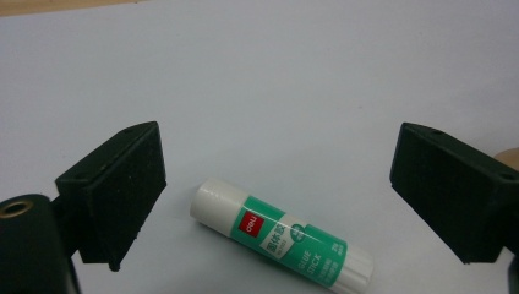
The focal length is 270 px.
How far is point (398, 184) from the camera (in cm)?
9.6
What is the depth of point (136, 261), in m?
0.141
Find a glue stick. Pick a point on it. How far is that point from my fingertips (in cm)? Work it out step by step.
Where the fingertips would meet: at (283, 151), depth: about 11.2 cm
Glue stick: at (312, 252), depth: about 13.1 cm
Ahead = object depth - fingertip depth = 13.1 - 11.2 = 1.9 cm
Right of the fingertips: about 1.7 cm
Down from the fingertips: about 5.0 cm
Distance = sqrt(ahead^2 + right^2 + down^2) = sqrt(1.9^2 + 1.7^2 + 5.0^2) = 5.6 cm
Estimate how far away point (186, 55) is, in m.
0.245
